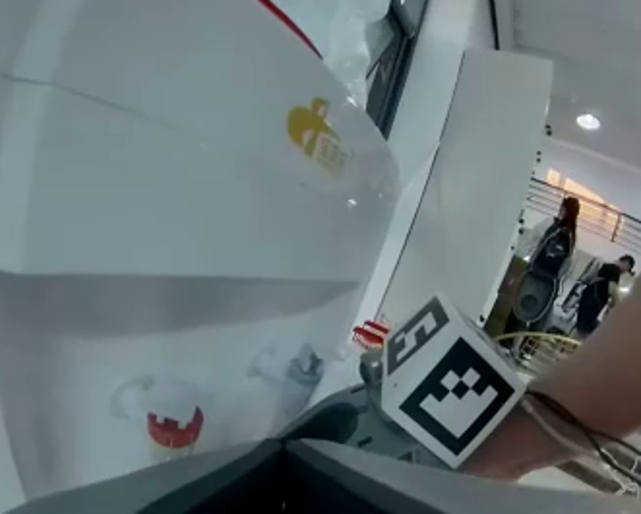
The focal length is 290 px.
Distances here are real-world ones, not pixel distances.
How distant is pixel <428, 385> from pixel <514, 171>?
131.2cm
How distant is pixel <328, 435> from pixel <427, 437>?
10.0cm
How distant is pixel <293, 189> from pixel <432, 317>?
11.0cm
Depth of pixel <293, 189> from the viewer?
14.5cm
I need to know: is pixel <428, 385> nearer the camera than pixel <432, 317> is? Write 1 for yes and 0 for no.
1
